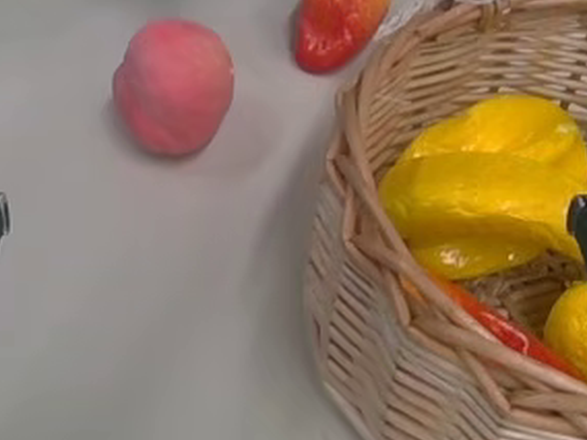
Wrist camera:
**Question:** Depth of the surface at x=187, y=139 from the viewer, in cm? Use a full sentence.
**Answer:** The camera is separated from the surface at x=187, y=139 by 35.7 cm.

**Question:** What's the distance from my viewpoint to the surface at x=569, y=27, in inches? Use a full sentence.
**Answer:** From the viewpoint of this photo, the surface at x=569, y=27 is 13.1 in away.

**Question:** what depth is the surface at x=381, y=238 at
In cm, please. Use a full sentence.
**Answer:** From where the picture was taken, the surface at x=381, y=238 is about 24.2 cm away.

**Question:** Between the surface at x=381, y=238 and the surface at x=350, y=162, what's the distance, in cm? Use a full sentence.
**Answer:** The vector from the surface at x=381, y=238 to the surface at x=350, y=162 has a length of 3.0 cm.

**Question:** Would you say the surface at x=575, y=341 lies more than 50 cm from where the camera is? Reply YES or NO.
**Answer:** NO

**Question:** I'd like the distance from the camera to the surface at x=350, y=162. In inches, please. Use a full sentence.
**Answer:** The camera sees the surface at x=350, y=162 at a depth of 10.2 in.

